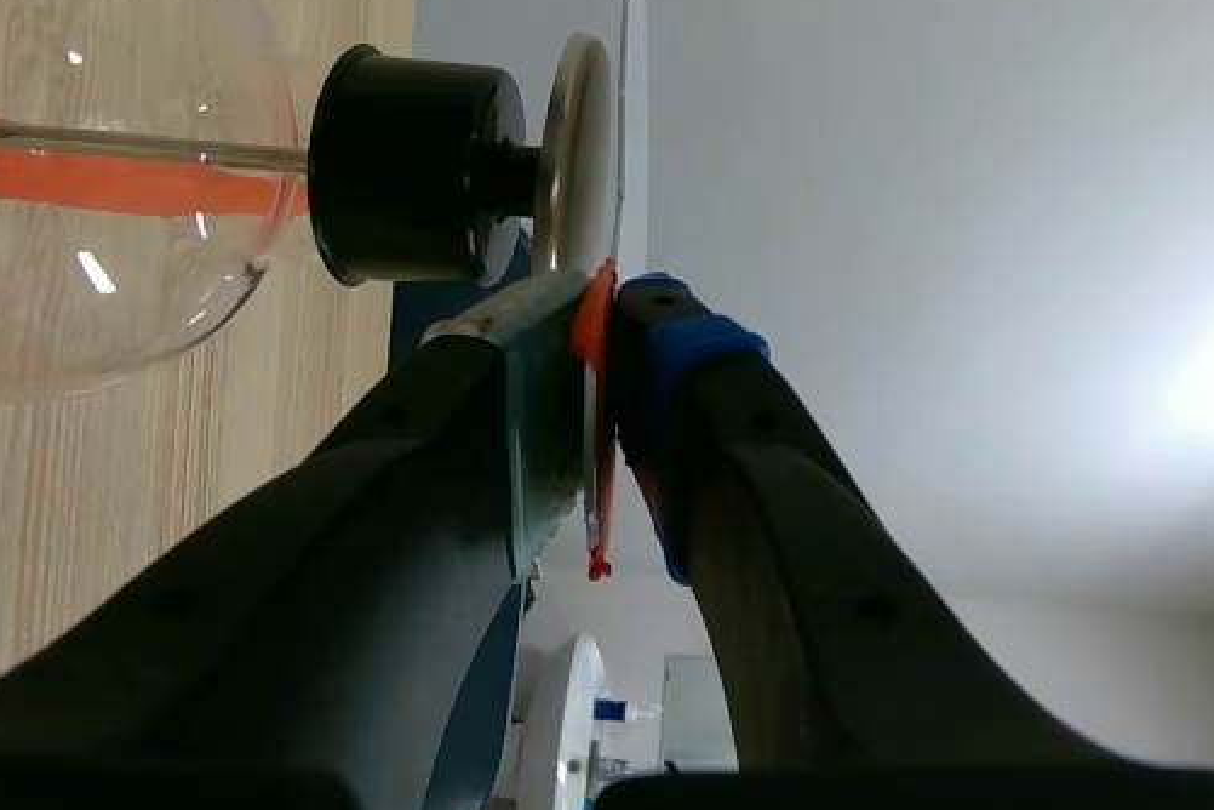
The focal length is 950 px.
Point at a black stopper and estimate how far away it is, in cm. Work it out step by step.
Position in the image: (422, 173)
Endpoints: (422, 61), (422, 280)
Size in pixels = 280 - 61 = 219 px
True size ≈ 3.4 cm
Distance = focal length * true size / size in pixels = 950 * 3.4 / 219 = 14.7 cm
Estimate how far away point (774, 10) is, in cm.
117.2
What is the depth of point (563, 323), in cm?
11.5
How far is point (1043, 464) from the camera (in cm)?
207.3
